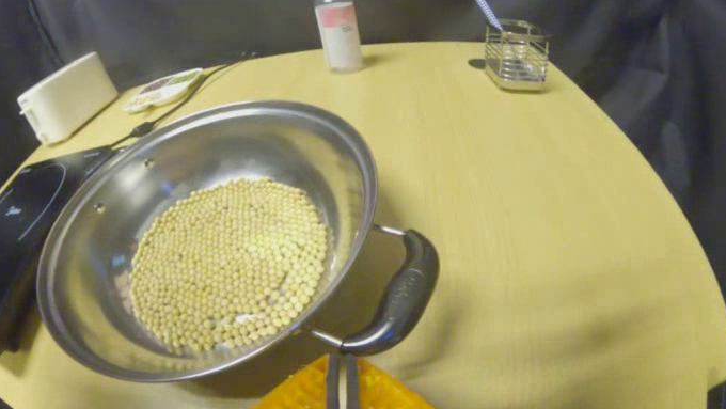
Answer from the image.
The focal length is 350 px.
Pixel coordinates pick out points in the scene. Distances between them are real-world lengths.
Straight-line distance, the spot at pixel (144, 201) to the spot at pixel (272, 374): 22.7 cm.
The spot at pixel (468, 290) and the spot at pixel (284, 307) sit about 12.6 cm from each other.
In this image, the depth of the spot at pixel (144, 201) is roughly 29.0 cm.
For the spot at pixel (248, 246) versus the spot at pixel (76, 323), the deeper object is the spot at pixel (248, 246).
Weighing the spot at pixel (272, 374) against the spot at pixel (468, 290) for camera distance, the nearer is the spot at pixel (272, 374).
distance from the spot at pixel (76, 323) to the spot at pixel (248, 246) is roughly 15.7 cm
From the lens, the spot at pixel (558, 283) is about 21.5 cm away.
